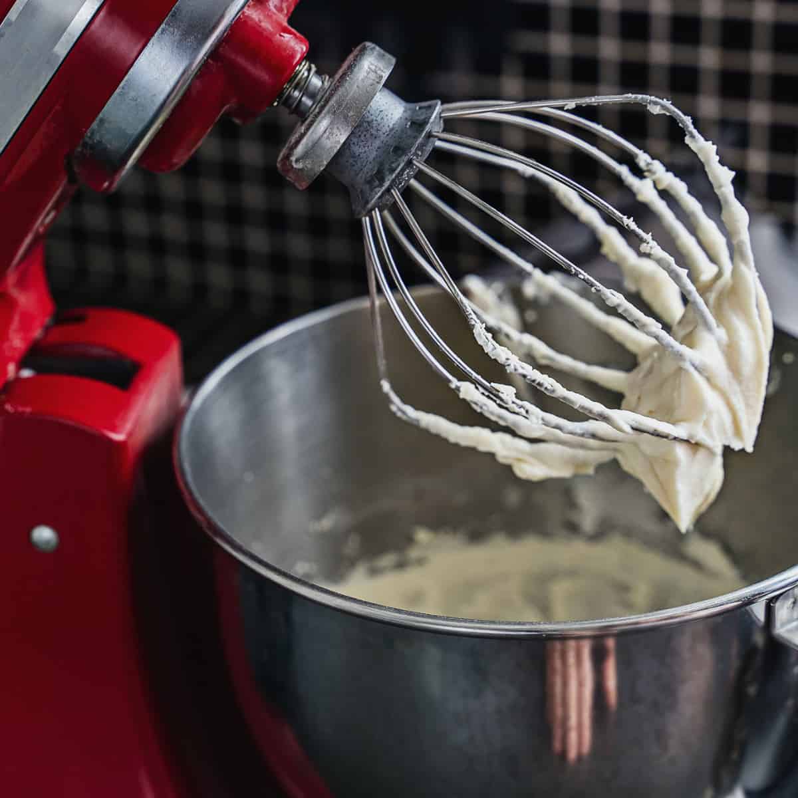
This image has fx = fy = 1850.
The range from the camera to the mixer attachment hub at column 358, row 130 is 54.3 centimetres.
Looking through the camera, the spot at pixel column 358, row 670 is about 56.6 centimetres away.
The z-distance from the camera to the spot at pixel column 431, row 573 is 80.2 centimetres.
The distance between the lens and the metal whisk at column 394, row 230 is 61.0 centimetres.
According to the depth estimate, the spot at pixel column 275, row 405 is 71.8 centimetres from the camera.
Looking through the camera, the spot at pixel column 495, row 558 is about 80.2 centimetres away.
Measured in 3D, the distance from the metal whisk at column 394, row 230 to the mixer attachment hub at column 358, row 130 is 7.2 centimetres.
